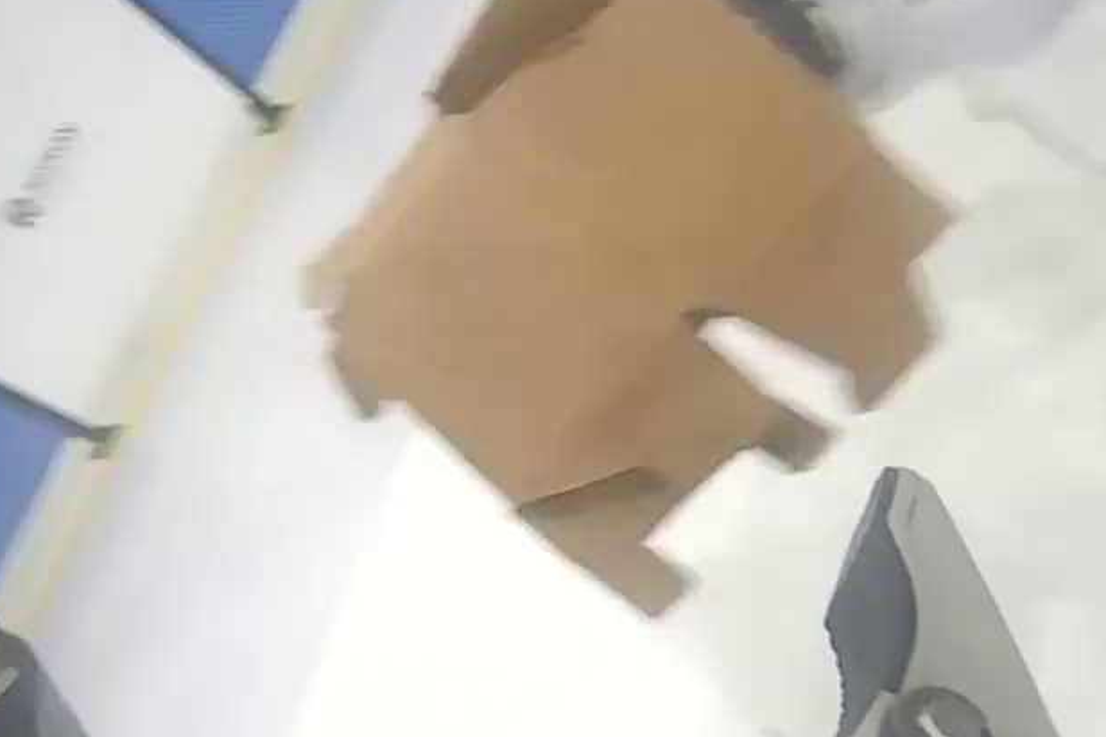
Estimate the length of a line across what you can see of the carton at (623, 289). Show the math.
Actual span ≈ 13.8 cm
Edges: (484, 481), (792, 57)
Span in pixels = √((792 - 484)² + (481 - 57)²) = 524 px
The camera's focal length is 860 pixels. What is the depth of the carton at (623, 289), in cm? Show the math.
Distance from the camera = focal length × actual span / span in pixels = 860 × 13.8 / 524 = 22.6 cm
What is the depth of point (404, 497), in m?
0.753
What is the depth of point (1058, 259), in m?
0.459
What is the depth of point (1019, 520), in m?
0.416
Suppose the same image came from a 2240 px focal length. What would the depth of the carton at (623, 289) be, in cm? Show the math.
Distance from the camera = focal length × actual span / span in pixels = 2240 × 13.8 / 524 = 59.0 cm
